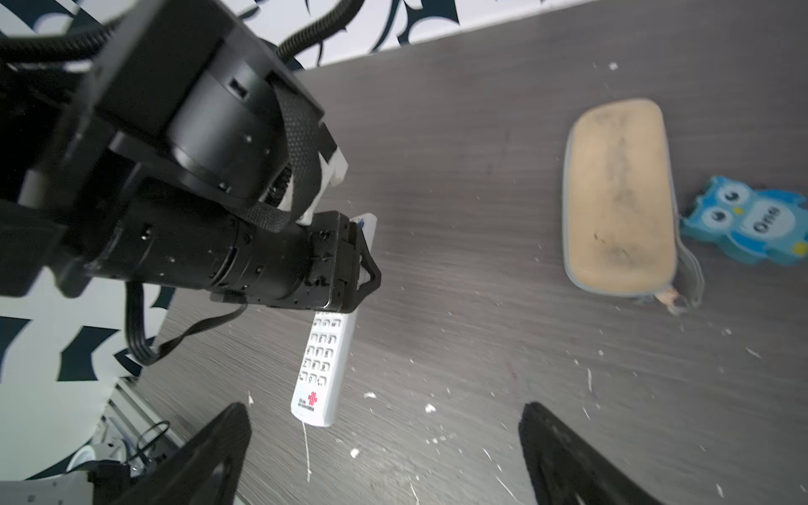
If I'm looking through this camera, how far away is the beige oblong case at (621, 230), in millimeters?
The camera is 238 millimeters from the beige oblong case at (621, 230).
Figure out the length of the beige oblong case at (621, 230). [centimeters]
I'd put the beige oblong case at (621, 230) at 17.4 centimeters.
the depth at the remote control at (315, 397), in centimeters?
I'd say 22.7 centimeters.
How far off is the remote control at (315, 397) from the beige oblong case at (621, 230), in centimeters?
Somewhere around 28.5 centimeters.
